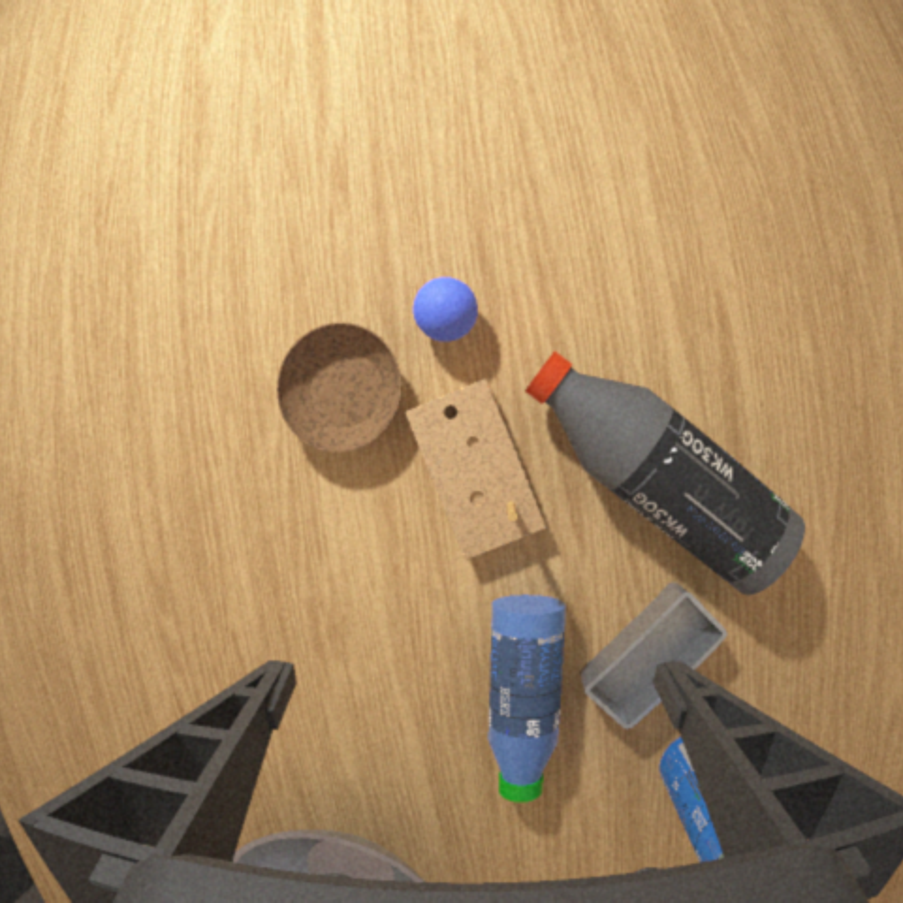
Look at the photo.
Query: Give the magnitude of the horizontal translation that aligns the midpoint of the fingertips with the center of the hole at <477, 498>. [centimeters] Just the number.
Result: 2.3
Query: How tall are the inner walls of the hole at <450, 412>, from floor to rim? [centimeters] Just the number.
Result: 1.3
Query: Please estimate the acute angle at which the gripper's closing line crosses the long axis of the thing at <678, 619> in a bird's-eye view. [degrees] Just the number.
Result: 46
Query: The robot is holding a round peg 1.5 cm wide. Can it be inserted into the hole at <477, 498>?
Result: No.
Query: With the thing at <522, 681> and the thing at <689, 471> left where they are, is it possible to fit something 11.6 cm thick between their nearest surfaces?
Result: No.
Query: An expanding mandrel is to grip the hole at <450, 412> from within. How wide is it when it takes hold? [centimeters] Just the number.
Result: 0.9
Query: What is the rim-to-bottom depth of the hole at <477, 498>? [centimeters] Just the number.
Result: 0.3
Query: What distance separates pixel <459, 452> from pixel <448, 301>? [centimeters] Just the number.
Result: 9.0
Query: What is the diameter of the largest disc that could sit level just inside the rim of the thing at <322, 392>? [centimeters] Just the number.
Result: 7.9
